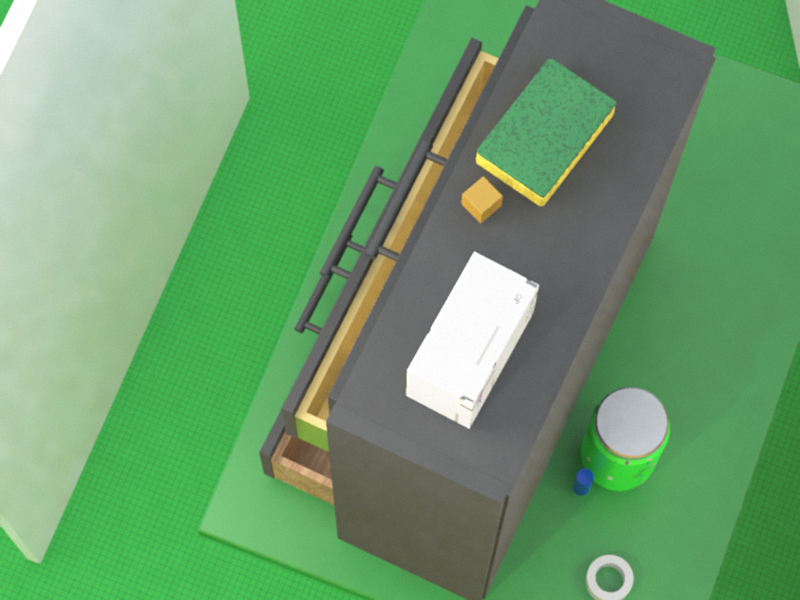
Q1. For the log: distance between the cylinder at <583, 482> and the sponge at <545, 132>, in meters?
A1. Approx. 0.51 meters

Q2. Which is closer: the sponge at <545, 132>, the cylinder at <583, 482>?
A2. The sponge

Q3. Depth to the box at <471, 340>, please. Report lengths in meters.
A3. Approx. 1.80 meters

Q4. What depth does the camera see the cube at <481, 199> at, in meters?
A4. Approx. 1.89 meters

